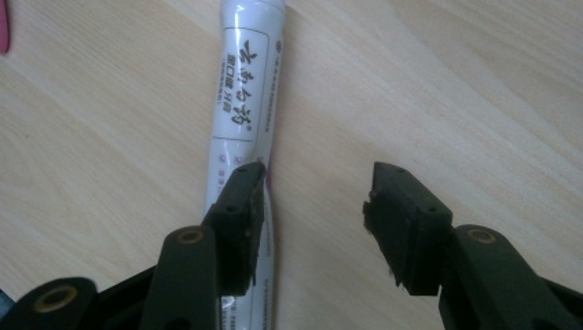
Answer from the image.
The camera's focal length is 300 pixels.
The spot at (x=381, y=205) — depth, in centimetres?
The spot at (x=381, y=205) sits about 9.2 cm away.
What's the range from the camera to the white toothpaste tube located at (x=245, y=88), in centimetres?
It's roughly 11.9 cm from the lens.
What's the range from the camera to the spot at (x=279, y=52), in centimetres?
Its depth is about 12.8 cm.
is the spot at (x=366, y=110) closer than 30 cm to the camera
yes
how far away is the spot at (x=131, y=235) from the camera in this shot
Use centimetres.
About 16.6 cm from the camera.
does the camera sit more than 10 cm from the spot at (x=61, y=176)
yes
